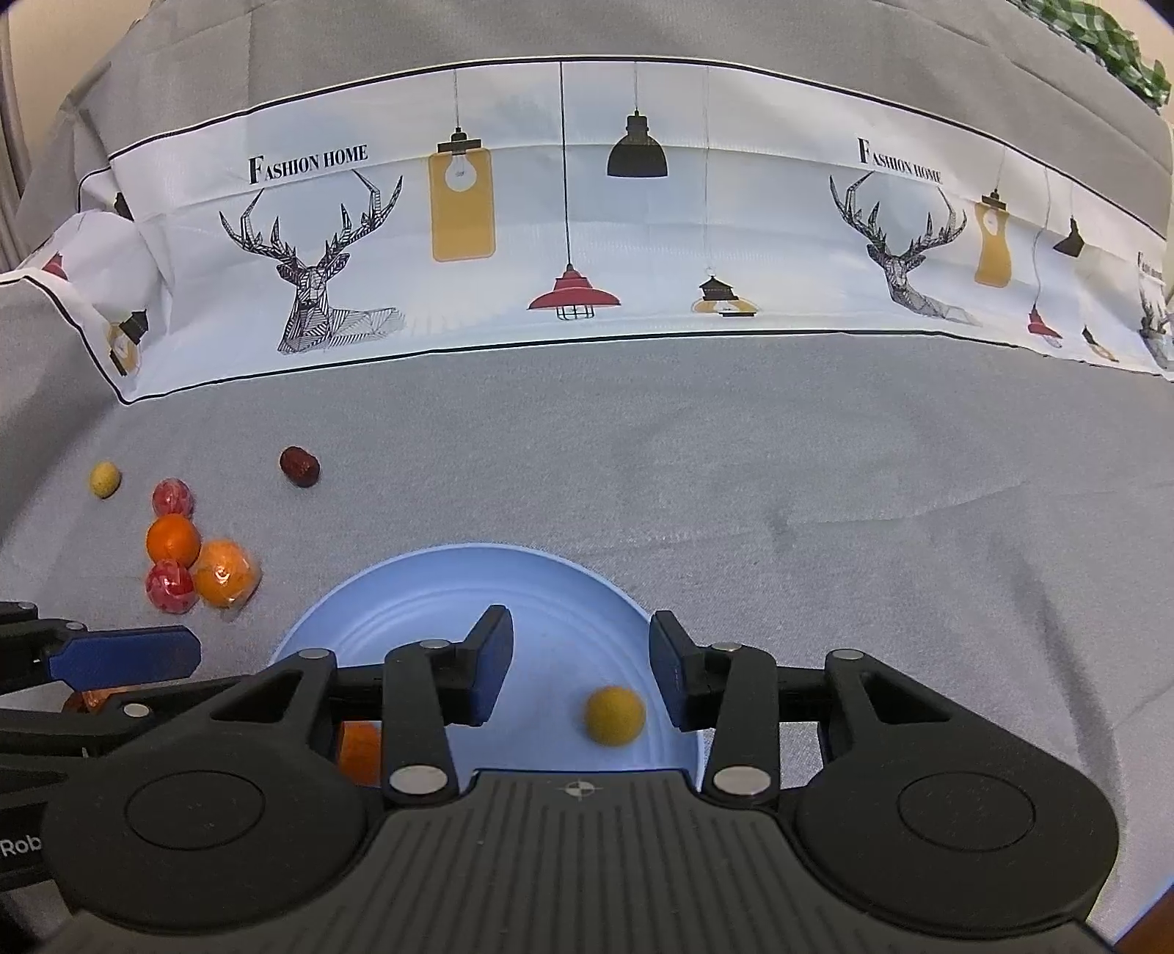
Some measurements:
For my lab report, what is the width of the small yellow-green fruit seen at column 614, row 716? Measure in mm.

around 26 mm

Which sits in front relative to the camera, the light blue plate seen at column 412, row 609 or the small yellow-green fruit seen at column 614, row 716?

the small yellow-green fruit

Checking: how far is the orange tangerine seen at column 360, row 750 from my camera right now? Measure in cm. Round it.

around 18 cm

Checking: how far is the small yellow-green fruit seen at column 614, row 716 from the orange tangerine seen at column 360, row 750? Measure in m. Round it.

around 0.10 m

